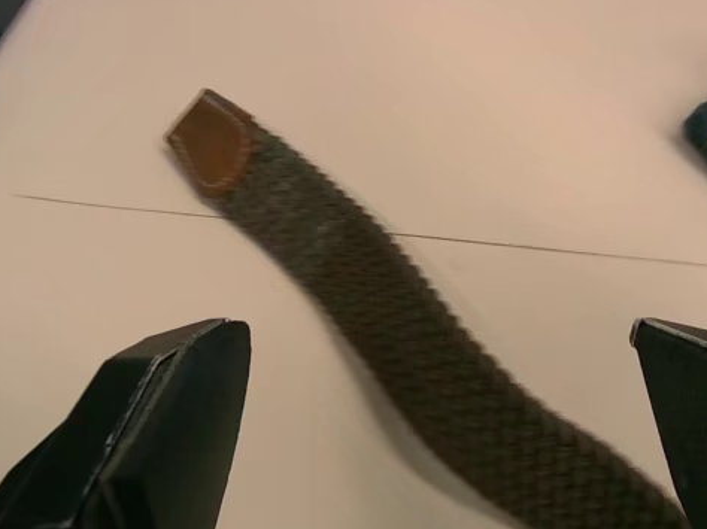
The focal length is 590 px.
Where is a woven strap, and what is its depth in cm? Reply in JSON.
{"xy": [548, 473], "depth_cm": 15.3}
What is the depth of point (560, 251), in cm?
18.7
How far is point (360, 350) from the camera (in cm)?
18.0
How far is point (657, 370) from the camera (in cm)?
9.5
